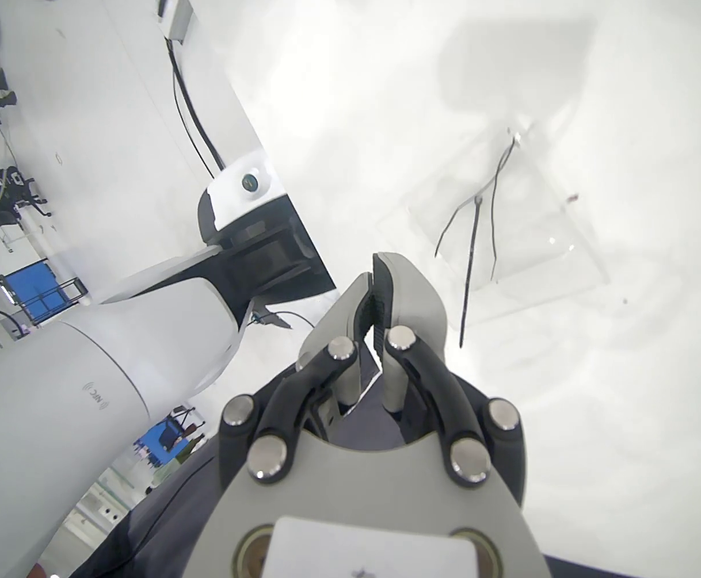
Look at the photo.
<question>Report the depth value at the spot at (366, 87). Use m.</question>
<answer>It's 0.169 m away.</answer>
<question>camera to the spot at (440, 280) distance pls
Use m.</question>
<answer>It's roughly 0.220 m from the lens.</answer>
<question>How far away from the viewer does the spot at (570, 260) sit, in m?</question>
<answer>I'd say 0.161 m.</answer>
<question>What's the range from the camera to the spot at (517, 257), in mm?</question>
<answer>177 mm.</answer>
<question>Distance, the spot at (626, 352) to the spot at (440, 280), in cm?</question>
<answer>I'd say 13.2 cm.</answer>
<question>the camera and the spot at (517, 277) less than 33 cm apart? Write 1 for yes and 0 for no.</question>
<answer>1</answer>
